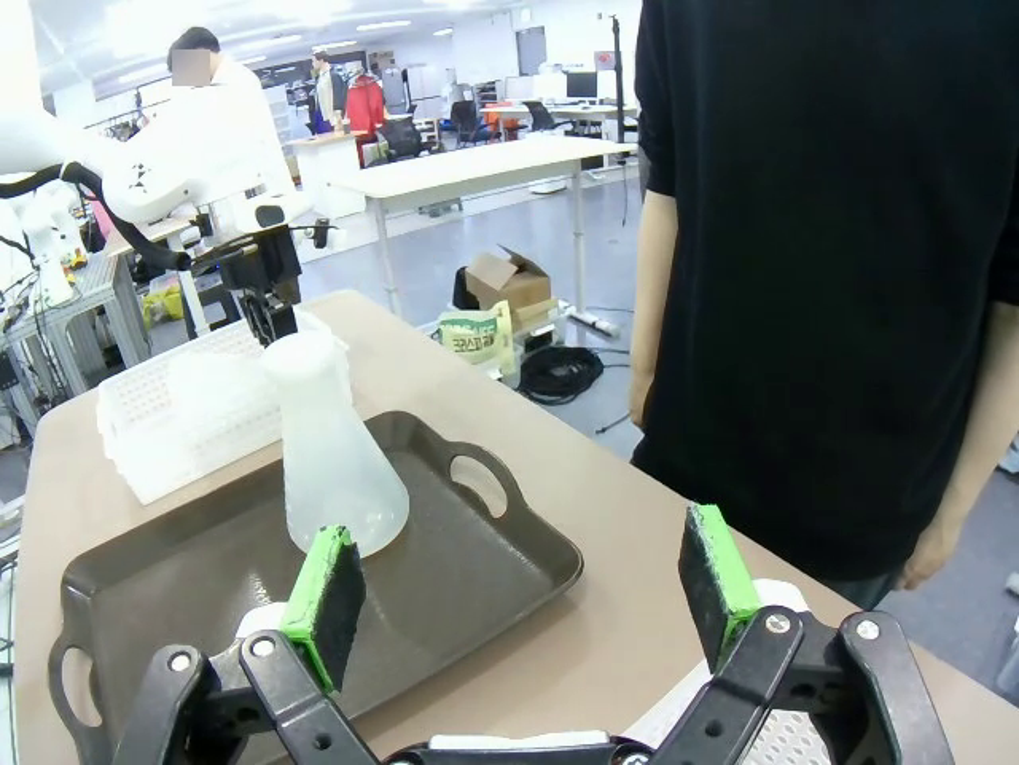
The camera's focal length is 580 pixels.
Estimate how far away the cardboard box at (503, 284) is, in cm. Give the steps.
Real size ~ 27.6 cm
Opposite edges: (480, 304), (532, 262)
Apparent size = sqrt((532 - 480)**2 + (304 - 262)**2) = 67 px
Depth = focal length * real size / apparent size = 580 * 27.6 / 67 = 238.9 cm
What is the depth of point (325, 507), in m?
0.410
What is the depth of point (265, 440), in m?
0.584
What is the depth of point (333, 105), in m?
5.186
